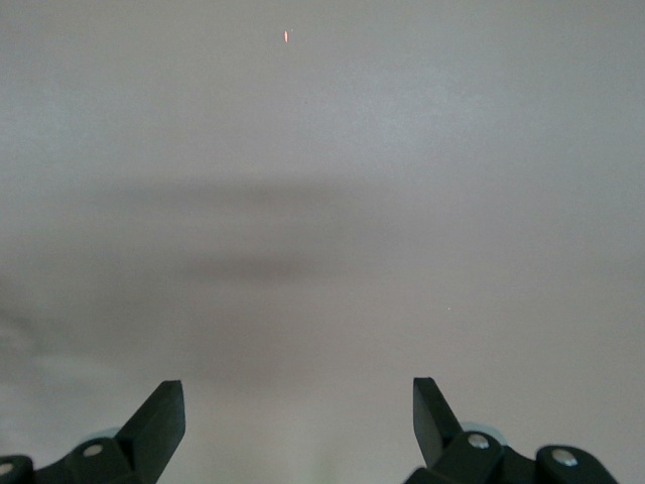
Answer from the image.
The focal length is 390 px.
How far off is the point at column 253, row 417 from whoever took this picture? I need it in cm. About 59.4 centimetres from the camera.
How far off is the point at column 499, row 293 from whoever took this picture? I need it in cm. About 53.9 centimetres from the camera.
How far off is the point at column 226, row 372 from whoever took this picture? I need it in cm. About 57.7 centimetres from the camera.
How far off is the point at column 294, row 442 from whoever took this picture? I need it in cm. About 60.2 centimetres from the camera.
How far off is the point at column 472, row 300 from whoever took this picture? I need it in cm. About 54.2 centimetres from the camera.
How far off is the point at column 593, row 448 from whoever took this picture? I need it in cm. About 59.0 centimetres from the camera.
